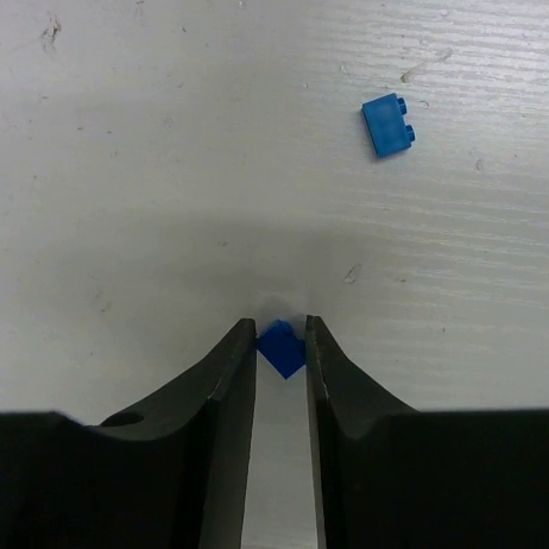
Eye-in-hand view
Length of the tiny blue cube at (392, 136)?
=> approximately 0.015 m
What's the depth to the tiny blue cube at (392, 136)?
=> approximately 0.133 m
